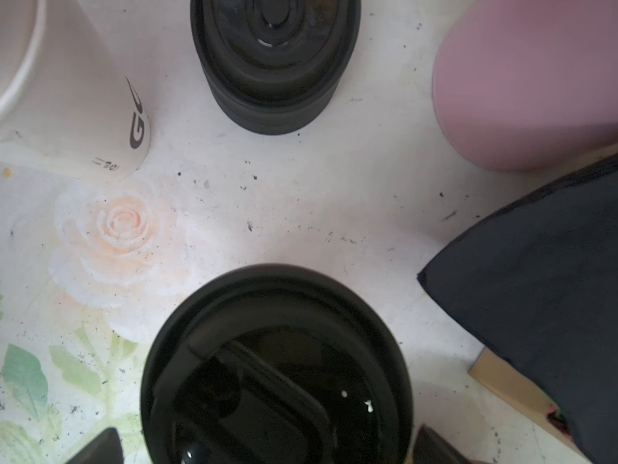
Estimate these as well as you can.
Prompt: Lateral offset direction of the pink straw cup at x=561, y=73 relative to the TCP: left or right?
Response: Right

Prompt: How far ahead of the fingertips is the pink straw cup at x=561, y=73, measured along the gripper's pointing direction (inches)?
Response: Approximately 3.0 in

